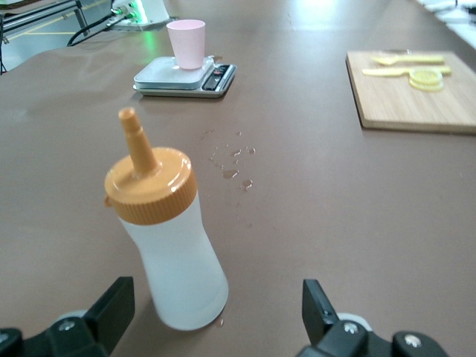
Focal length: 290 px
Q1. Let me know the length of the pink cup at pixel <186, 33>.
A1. 0.096 m

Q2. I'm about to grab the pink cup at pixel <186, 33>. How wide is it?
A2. 0.065 m

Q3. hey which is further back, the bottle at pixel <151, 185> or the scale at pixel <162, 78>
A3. the scale

